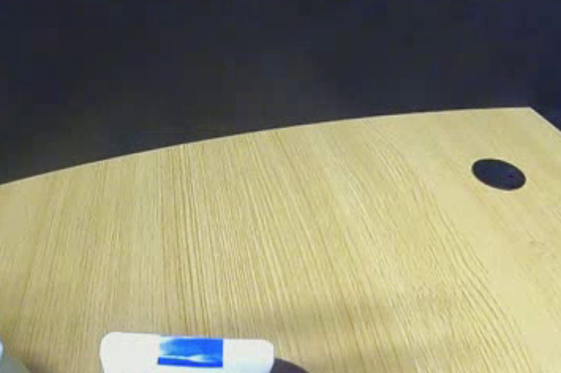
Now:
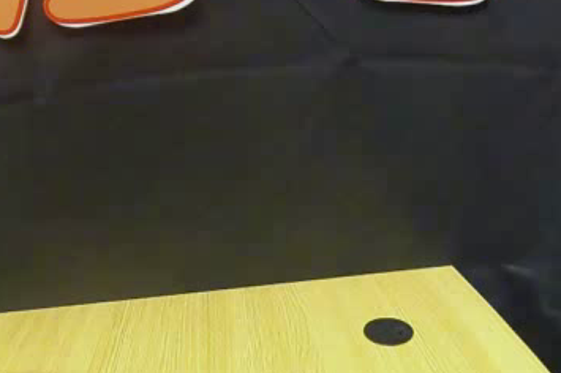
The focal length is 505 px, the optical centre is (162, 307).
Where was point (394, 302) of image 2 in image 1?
[490, 142]
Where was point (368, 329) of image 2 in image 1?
[477, 171]
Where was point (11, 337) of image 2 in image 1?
[53, 206]
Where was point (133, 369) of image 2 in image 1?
[226, 229]
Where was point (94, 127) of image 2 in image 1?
out of view
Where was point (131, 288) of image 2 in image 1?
[188, 135]
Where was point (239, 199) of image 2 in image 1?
[318, 29]
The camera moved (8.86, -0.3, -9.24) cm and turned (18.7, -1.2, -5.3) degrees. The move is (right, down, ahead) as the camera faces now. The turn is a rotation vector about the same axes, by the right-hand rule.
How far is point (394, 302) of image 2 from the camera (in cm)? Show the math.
Match in image 1: (490, 142)
Lens distortion: too large to triangulate
Estimated depth ≈ 52.2 cm
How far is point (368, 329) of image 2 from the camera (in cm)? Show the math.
Match in image 1: (477, 171)
Lens distortion: too large to triangulate
Estimated depth ≈ 48.3 cm
